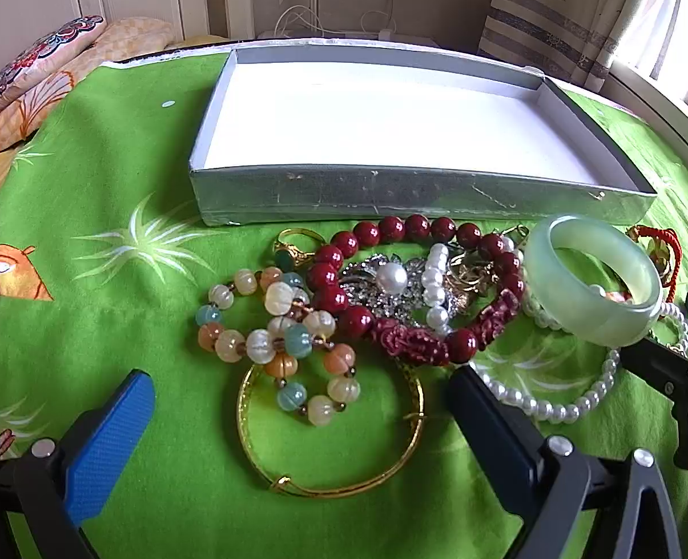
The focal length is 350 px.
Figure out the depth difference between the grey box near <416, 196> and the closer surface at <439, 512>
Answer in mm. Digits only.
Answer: 60
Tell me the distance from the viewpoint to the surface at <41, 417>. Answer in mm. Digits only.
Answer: 88
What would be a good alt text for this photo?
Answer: Assorted jewelry heaped beside an empty open box on a green cloth.
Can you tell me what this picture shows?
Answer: A pile of beaded bracelets, bangles and other jewelry lies on a green patterned cloth in front of an open, empty box, with gripper jaws at the lower edge.
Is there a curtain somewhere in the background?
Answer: Yes, at the upper right.
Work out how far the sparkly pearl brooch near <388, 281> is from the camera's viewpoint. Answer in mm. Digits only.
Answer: 128
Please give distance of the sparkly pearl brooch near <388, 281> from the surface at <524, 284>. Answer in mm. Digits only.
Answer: 63
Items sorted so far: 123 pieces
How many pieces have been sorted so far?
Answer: 123 pieces
